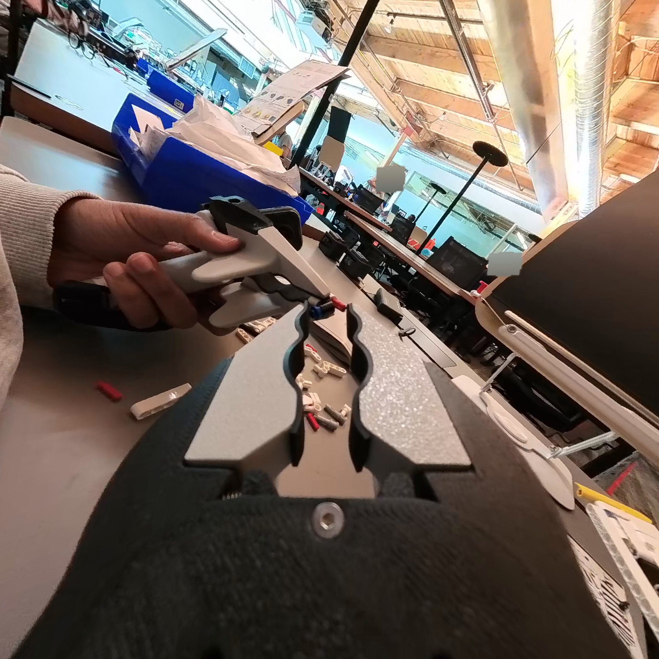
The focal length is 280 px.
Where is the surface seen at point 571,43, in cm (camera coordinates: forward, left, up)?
(240.7, -210.5, 248.7)

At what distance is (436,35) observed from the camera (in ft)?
14.08

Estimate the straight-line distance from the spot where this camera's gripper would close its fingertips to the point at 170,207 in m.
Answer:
0.39

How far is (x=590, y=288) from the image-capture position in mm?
382

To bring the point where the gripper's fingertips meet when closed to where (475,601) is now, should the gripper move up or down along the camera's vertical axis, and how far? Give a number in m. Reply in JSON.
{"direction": "down", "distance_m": 0.055}

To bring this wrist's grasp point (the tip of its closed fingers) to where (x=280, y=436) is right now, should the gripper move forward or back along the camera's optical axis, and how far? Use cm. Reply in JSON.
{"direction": "back", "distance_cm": 8.4}

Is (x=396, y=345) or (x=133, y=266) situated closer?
(x=396, y=345)

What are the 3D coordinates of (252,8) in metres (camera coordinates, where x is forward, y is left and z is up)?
(4.435, 1.231, 5.145)

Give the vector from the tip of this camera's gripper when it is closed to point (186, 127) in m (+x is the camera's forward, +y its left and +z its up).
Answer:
(0.233, 0.200, 0.268)

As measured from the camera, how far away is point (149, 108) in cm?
47.2

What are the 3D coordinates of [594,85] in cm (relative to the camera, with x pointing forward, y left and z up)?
(245.7, -235.4, 216.5)

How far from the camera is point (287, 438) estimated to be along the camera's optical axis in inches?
2.74

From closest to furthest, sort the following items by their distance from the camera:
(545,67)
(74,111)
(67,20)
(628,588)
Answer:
(628,588) → (74,111) → (67,20) → (545,67)

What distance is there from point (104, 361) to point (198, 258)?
0.09m

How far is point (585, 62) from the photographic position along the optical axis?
2271 millimetres

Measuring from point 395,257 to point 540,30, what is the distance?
2719mm

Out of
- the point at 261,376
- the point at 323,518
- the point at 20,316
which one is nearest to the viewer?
the point at 323,518

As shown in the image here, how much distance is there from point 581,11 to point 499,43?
808 mm

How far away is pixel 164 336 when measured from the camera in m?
0.23

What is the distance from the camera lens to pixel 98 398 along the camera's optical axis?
165 mm

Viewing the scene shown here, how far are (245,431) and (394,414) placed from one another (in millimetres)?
39

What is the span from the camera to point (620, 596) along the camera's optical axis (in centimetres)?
28.6

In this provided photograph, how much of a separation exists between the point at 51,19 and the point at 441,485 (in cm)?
210.2

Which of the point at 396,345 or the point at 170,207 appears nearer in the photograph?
the point at 396,345

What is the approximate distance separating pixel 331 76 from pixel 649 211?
1.11 m

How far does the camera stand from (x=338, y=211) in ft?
8.22

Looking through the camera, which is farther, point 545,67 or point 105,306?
point 545,67
